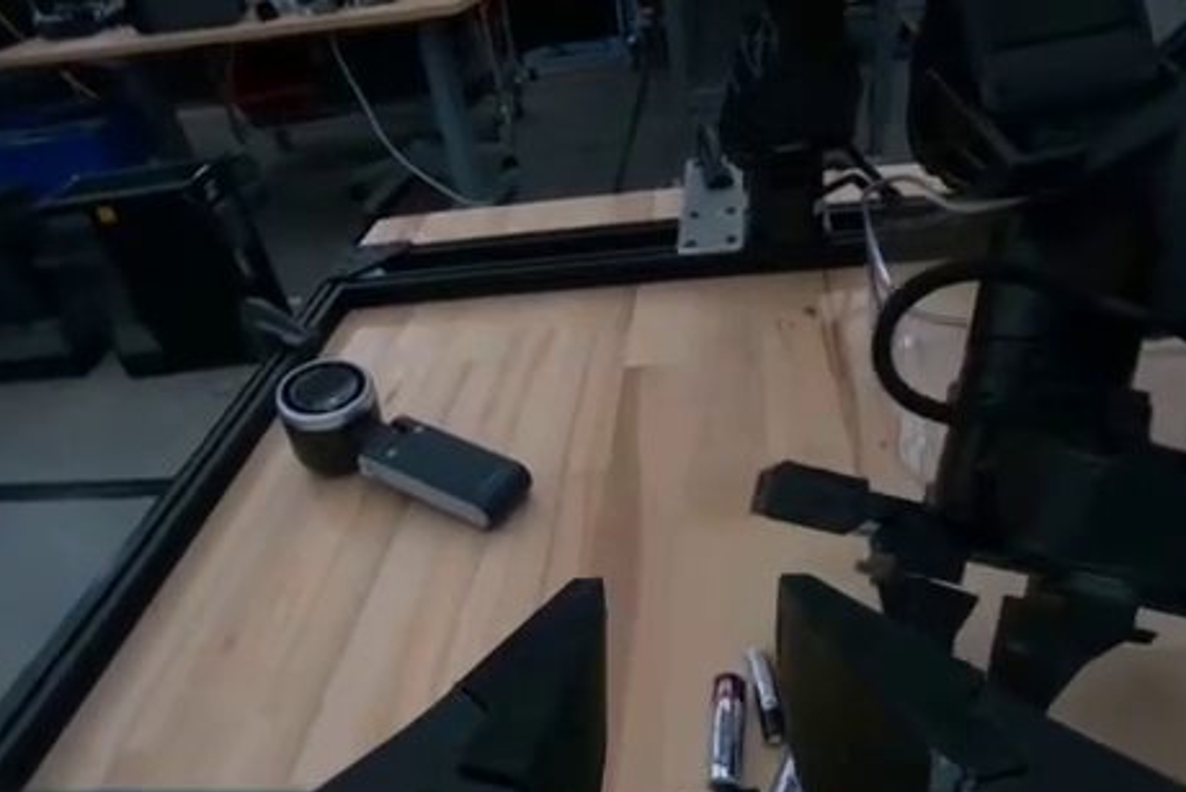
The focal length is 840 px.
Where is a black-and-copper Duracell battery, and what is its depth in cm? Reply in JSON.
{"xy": [730, 684], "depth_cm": 35.3}
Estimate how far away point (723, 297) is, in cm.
61.5
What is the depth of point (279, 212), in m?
3.234
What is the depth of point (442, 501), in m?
0.465
